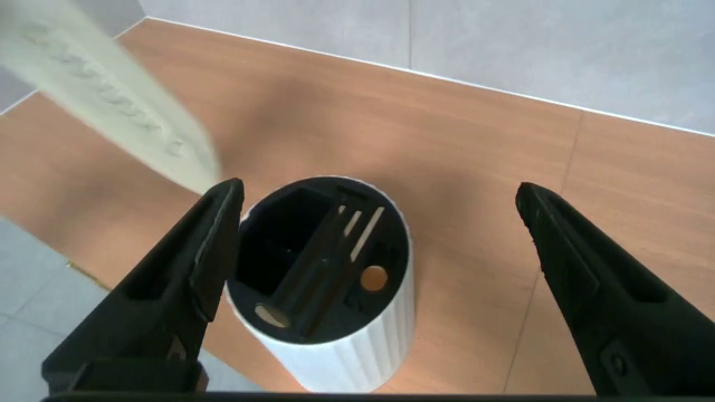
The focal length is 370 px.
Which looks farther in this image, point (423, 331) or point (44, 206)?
point (44, 206)

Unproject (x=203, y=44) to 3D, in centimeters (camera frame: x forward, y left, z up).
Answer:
(89.2, 37.0, 37.7)

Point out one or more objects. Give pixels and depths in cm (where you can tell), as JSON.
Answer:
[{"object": "holder", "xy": [335, 363], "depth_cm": 28.2}, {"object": "blade", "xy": [113, 91]}]

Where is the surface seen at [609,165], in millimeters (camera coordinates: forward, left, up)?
(532, -368, 48)

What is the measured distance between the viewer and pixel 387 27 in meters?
0.645

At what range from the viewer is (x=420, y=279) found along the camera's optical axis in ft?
1.518

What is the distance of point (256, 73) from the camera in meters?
0.791

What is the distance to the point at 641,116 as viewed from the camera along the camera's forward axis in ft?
1.790

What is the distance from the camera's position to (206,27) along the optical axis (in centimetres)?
89.9

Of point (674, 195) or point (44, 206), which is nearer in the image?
point (674, 195)

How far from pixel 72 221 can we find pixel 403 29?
650 millimetres

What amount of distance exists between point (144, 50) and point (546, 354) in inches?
41.66

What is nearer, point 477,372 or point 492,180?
point 477,372

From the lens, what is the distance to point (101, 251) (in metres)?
0.561

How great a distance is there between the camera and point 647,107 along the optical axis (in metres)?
0.532

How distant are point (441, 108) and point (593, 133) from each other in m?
0.237

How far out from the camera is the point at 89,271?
54.1cm

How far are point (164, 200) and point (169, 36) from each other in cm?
54.9
